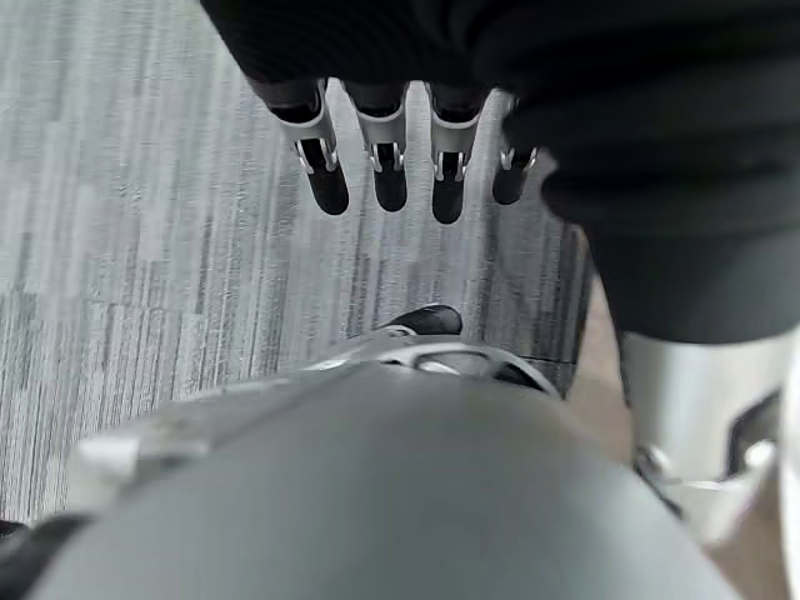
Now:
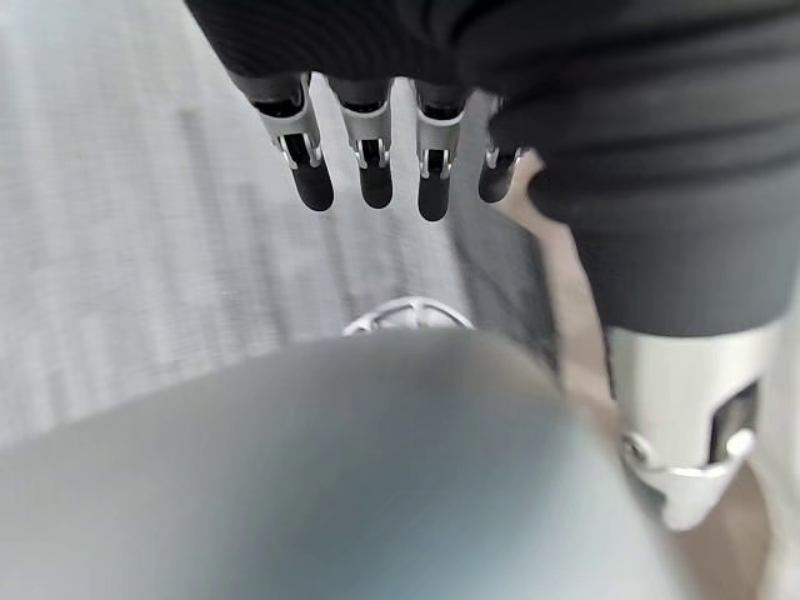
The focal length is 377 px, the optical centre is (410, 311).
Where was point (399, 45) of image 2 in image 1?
on the gripper
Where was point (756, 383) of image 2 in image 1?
on the gripper
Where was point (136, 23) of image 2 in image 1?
out of view
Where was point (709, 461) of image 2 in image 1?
on the gripper
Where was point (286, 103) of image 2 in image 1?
on the gripper
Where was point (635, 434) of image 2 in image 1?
on the gripper
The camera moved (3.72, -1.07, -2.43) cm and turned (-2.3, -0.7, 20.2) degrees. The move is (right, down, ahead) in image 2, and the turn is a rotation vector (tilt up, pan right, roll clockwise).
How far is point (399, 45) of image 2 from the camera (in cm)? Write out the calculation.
In image 1: it moves with the camera, so can't triangulate
Depth by eye ≈ 6.6 cm
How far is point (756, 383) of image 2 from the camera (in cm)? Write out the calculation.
In image 1: it moves with the camera, so can't triangulate
Depth by eye ≈ 6.2 cm
